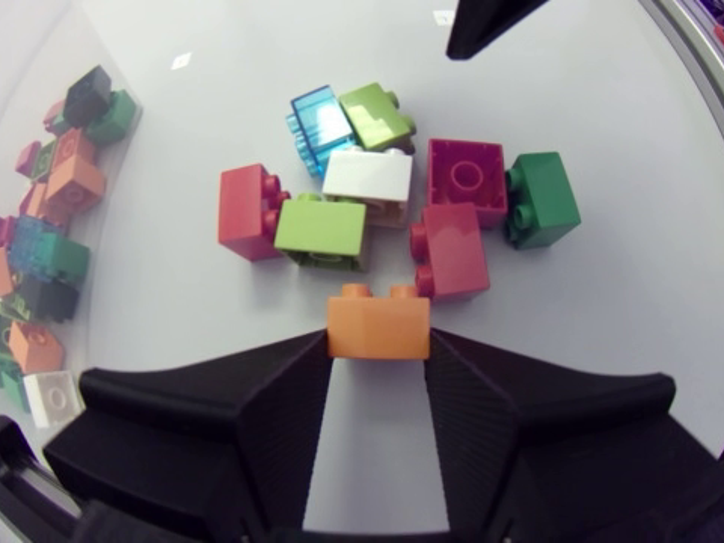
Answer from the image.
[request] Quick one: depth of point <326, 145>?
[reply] Somewhere near 0.130 metres.
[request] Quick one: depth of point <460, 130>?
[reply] Somewhere near 0.156 metres.
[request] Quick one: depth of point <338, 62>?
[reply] Somewhere near 0.175 metres.
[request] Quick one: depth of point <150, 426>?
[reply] Somewhere near 0.038 metres.
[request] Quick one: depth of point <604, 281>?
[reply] Somewhere near 0.132 metres.
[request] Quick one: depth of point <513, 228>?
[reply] Somewhere near 0.131 metres.
